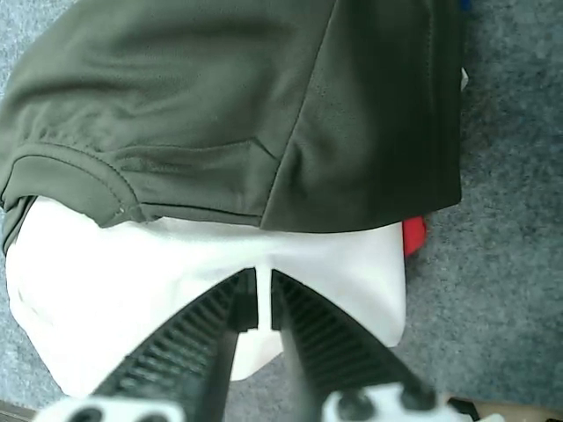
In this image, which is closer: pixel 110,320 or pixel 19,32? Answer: Pixel 110,320, by the look of it.
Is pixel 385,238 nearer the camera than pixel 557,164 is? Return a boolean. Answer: True
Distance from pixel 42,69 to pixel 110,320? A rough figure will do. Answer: About 121 millimeters.
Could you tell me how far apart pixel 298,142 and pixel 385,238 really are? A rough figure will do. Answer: I get 63 millimeters.
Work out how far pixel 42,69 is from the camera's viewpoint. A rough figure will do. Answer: The depth is 187 millimeters.
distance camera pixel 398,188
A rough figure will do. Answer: Around 175 millimeters.
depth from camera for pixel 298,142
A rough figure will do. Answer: Looks like 164 millimeters.
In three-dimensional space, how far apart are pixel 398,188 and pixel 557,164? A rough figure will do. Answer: Estimated: 108 millimeters.
